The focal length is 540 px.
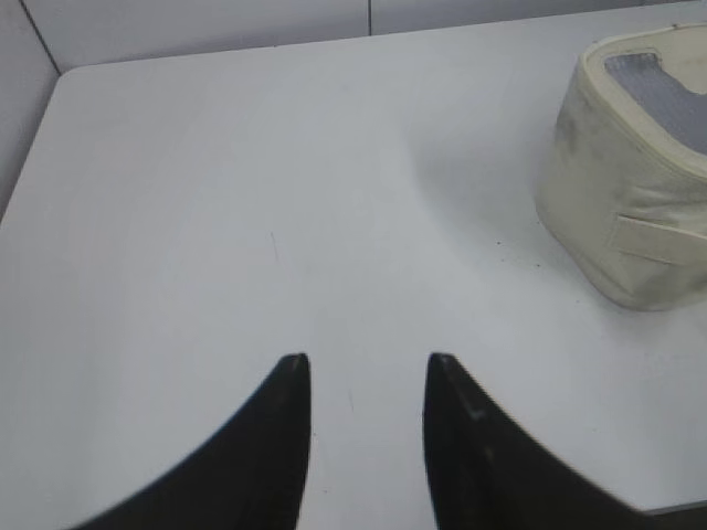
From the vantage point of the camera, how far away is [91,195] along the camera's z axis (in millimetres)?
521

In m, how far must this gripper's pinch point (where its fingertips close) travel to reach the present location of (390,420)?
0.250

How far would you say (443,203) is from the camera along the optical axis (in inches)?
19.16

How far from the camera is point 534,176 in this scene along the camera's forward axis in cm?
50.3

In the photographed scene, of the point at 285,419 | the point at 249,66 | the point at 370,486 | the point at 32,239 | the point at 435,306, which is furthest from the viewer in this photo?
the point at 249,66

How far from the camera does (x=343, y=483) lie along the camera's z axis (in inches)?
13.08

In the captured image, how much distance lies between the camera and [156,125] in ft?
1.937

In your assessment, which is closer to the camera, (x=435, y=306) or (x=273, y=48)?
(x=435, y=306)

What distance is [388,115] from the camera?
1.902 ft

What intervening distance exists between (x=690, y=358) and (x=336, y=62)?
0.481m

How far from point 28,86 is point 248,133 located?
26.4cm

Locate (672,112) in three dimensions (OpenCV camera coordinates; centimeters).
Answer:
(19.3, -8.1, 33.2)

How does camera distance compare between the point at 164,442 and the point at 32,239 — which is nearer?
the point at 164,442

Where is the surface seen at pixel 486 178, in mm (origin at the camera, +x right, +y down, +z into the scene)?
(124, -63, 505)

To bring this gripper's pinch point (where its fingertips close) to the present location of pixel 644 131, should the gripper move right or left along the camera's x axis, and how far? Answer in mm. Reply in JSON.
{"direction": "right", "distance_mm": 165}

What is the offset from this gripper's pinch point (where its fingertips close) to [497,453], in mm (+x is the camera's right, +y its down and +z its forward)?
(18, -5, -41)

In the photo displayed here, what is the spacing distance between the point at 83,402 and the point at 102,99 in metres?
0.387

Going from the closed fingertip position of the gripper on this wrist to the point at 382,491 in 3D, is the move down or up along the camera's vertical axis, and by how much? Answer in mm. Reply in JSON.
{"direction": "down", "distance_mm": 112}

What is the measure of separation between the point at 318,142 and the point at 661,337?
34.8 centimetres

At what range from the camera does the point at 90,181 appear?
534 mm

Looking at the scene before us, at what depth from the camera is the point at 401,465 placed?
1.106 feet

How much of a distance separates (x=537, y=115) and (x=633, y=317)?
0.250 metres

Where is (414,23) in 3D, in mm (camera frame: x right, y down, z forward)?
(81, -295, 723)

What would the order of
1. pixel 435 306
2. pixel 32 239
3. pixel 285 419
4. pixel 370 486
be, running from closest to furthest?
1. pixel 285 419
2. pixel 370 486
3. pixel 435 306
4. pixel 32 239

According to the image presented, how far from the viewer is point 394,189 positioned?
0.502 m

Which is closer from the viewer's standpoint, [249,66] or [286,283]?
[286,283]

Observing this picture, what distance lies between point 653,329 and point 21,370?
1.494 feet
